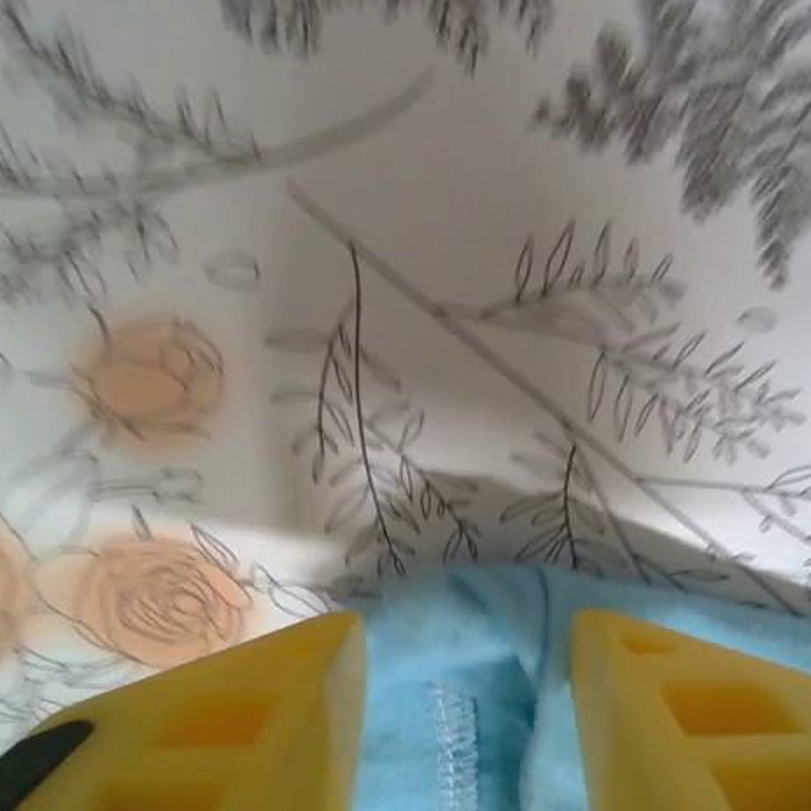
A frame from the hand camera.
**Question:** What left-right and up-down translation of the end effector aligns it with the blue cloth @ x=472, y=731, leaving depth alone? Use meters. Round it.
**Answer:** 0.00 to the right, 0.03 down

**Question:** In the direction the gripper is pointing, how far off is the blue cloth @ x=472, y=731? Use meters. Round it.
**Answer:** 0.01

